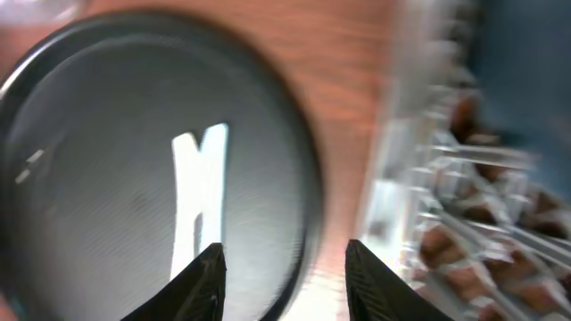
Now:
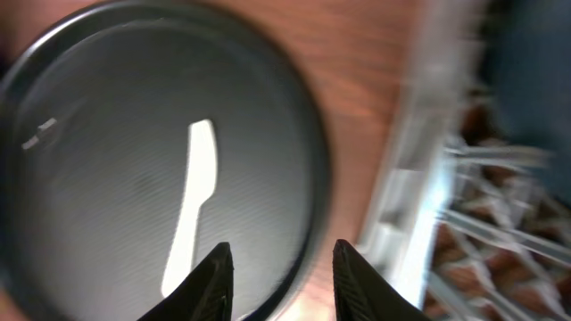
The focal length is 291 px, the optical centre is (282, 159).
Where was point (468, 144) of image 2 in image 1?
[458, 141]
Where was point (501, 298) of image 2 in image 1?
[503, 297]
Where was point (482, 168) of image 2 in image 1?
[474, 164]
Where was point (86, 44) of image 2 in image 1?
[62, 68]
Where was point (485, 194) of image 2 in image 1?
[480, 192]
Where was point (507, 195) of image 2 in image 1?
[502, 191]
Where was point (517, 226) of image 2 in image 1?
[515, 222]
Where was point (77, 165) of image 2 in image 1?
[70, 190]
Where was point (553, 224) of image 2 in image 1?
[555, 216]
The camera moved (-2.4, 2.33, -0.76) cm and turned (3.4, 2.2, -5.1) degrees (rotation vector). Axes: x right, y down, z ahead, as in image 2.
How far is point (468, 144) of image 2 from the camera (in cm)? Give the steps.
Same point in image 1: (458, 141)
Lens distortion: small
Corrected for the turn = (458, 141) rotated by (-3.4, -2.2, 5.1) degrees = (443, 173)
Shift in y = 173 - 144 = 29 px
Pixels from centre = 173 - 159 = 14 px
Depth = (focal length * move down - pixels from centre * move ahead) / shift = (291 * 2.33 - 14 * (-0.76)) / 29 = (678.03 - (-10.64)) / 29 = 688.67 / 29 = 23.7 cm
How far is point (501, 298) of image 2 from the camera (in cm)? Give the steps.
Same point in image 1: (503, 297)
Lens distortion: small
Corrected for the turn = (503, 297) rotated by (-3.4, -2.2, 5.1) degrees = (479, 334)
Shift in y = 334 - 298 = 36 px
Pixels from centre = 334 - 159 = 175 px
Depth = (focal length * move down - pixels from centre * move ahead) / shift = (291 * 2.33 - 175 * (-0.76)) / 36 = (678.03 - (-133)) / 36 = 811.03 / 36 = 22.5 cm
